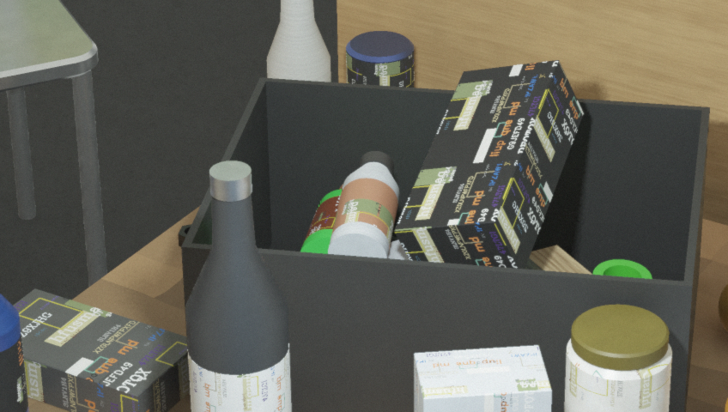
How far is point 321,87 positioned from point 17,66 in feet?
3.97

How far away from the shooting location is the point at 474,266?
6.050 ft

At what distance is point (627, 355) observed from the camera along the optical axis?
1.76m

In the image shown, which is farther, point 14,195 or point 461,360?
point 14,195

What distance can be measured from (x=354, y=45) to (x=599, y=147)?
0.31m

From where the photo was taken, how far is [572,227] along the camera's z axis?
214.6cm

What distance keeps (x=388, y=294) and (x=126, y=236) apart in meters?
1.93

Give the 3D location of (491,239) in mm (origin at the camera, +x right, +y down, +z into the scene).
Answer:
(101, 26, 1888)

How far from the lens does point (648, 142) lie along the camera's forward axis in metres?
2.09

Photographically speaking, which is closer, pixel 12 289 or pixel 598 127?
pixel 598 127

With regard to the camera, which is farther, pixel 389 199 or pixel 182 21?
pixel 182 21

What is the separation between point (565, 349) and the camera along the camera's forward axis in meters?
1.86

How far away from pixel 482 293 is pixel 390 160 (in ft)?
0.76

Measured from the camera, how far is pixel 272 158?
2164 mm

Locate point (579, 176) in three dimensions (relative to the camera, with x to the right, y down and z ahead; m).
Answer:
(0.192, -0.026, 2.119)

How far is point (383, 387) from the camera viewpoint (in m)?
1.91

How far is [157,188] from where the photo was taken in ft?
12.75
